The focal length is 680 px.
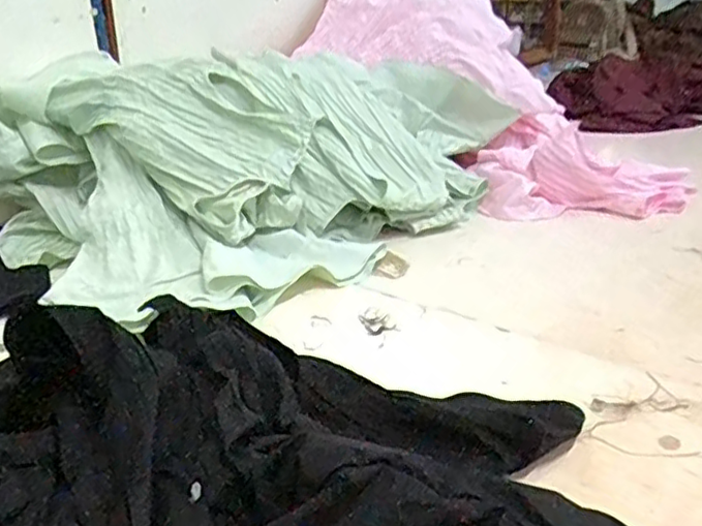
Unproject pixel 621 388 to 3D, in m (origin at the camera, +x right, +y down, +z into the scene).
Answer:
(0.266, 0.123, 0.675)

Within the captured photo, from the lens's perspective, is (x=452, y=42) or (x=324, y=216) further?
(x=452, y=42)

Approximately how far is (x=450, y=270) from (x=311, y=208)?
0.240 m

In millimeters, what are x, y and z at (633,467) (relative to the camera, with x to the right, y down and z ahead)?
(237, 172, 578)

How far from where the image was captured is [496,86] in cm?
138.6

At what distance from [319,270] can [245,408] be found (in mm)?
382

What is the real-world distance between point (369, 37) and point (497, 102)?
32.3cm

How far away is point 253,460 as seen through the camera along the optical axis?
0.489 metres

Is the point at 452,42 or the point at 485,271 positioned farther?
the point at 452,42

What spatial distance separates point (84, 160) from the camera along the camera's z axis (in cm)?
109.1

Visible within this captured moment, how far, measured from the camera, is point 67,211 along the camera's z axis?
1.017 metres

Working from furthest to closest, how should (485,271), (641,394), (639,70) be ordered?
(639,70), (485,271), (641,394)

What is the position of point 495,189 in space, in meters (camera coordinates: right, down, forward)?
(0.250, -0.127, 1.192)

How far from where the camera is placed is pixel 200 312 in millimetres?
750

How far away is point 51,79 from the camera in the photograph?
1168 mm

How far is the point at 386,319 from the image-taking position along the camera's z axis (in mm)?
812

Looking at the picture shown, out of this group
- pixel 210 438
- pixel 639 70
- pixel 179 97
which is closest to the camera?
pixel 210 438

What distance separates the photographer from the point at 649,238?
105.0 cm

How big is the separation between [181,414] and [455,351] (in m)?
0.338

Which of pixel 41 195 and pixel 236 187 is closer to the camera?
pixel 236 187

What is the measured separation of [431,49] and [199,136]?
594 millimetres

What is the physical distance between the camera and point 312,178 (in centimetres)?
104.6

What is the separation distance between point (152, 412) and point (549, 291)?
527 millimetres
